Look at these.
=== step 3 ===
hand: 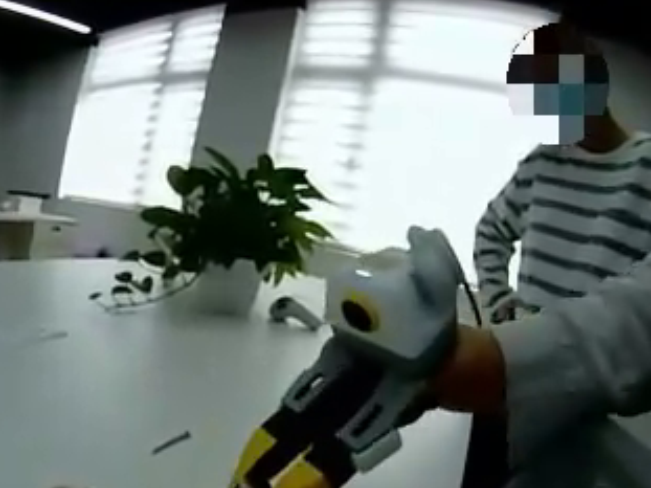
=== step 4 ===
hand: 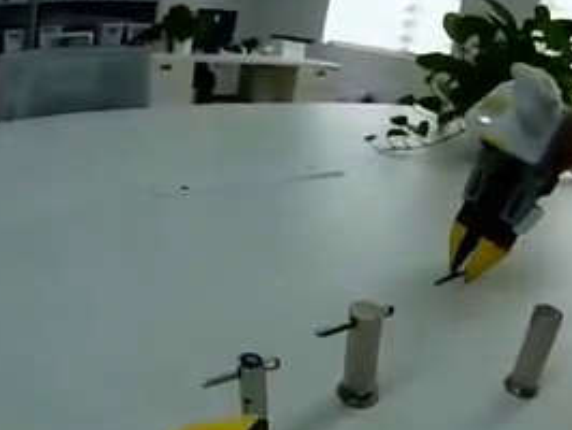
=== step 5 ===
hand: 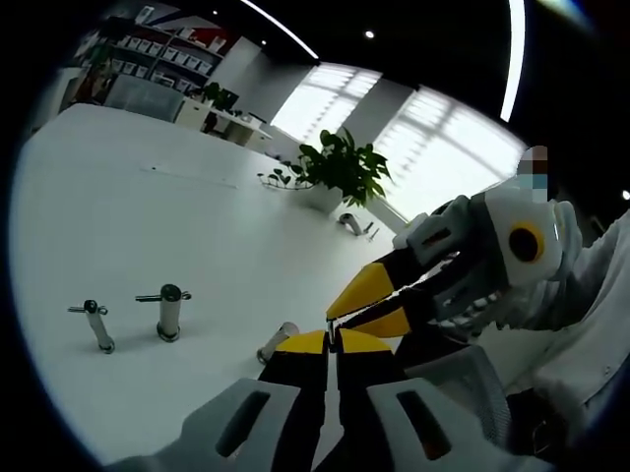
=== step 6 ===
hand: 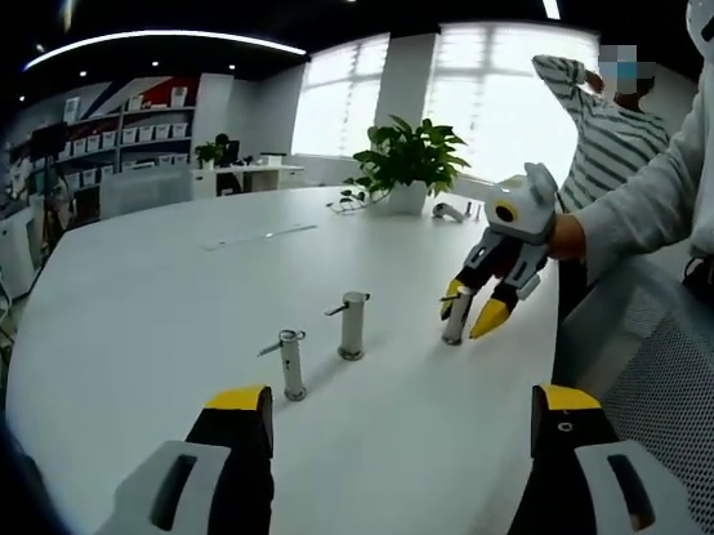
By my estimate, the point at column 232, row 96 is 4182 mm from the camera.
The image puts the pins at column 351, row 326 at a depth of 244 mm.
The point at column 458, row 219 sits 976 mm from the camera.
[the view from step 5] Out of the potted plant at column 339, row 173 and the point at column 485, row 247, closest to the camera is the point at column 485, row 247.
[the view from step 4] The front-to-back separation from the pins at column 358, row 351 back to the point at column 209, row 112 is 841 mm.
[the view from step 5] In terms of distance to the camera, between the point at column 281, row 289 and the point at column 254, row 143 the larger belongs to the point at column 254, row 143.
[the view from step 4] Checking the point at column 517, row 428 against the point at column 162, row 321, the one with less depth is the point at column 517, row 428.
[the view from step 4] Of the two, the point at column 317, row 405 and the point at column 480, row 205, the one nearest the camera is the point at column 317, row 405.
